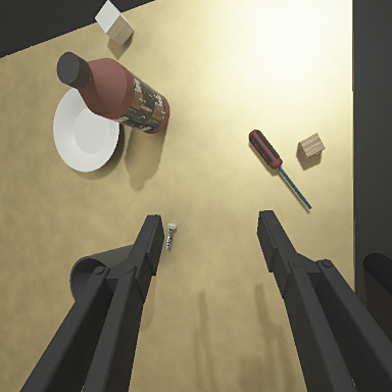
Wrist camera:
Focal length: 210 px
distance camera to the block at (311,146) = 25.2 cm
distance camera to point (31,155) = 46.3 cm
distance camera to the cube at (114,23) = 32.8 cm
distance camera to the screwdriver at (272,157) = 27.3 cm
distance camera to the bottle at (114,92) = 23.9 cm
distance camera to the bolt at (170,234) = 34.5 cm
